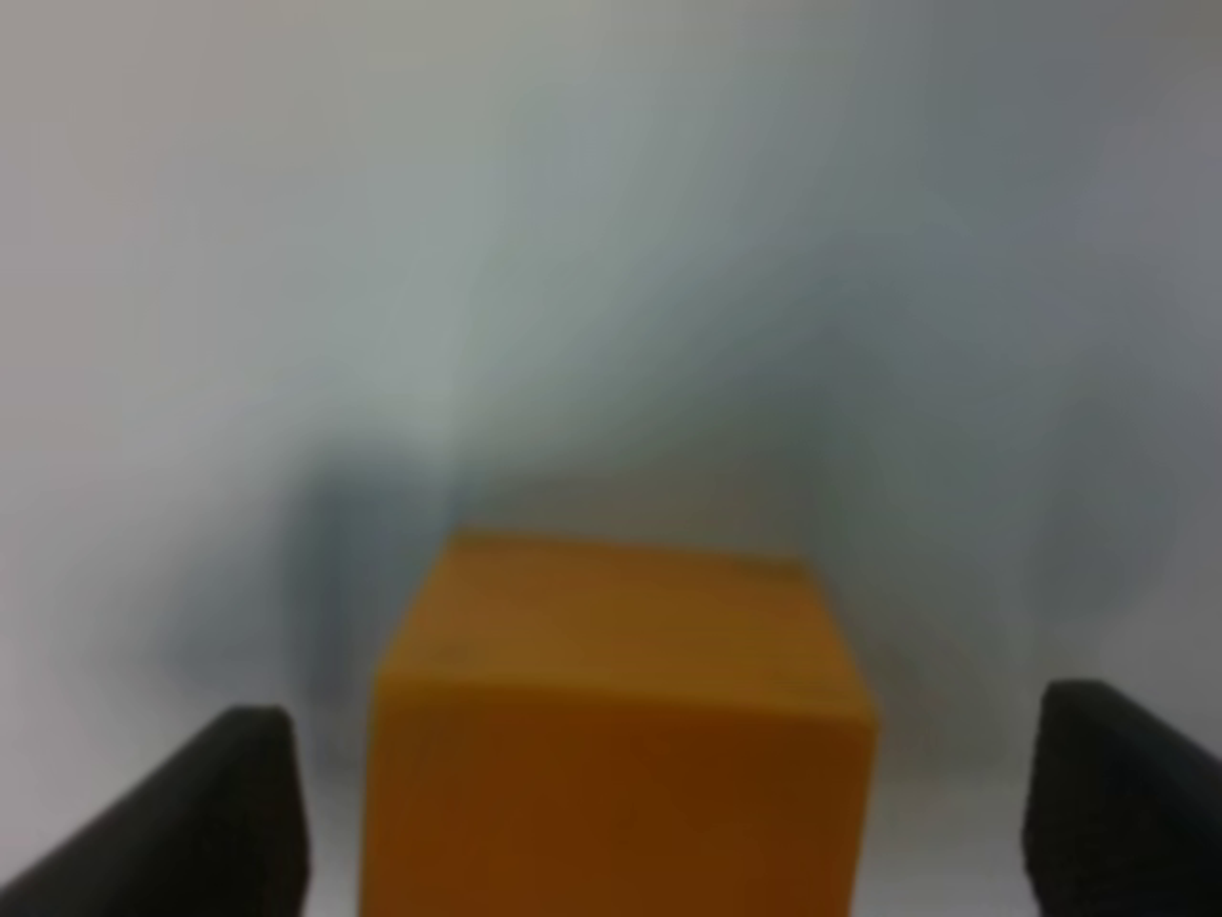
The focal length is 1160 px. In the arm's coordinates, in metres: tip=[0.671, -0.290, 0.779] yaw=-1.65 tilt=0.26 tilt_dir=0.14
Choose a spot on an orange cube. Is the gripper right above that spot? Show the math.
Orange cube: at (621, 726)
Spot straight below the gripper: (639, 749)
Offset right in the image ~ -0.001 m
Offset up in the image ~ 0.013 m
Image right, in the arm's axes = (cos(yaw), sin(yaw)) = (cos(-1.65), sin(-1.65)) = (-0.079, -0.997)
Image up, in the arm's axes = (-sin(yaw), cos(yaw)) = (0.997, -0.079)
Move = offset right * image right + offset up * image up = -0.001 * (-0.079, -0.997) + 0.013 * (0.997, -0.079) = (0.013, 0.000) m
Target = tip + move = (0.671, -0.290) + (0.013, 0.000) = (0.684, -0.290) m
Length of the move = sqrt(0.013**2 + 0.000**2) = 0.013 m
Lined up (within 0.02 m)? 0.013 < 0.02, so yes
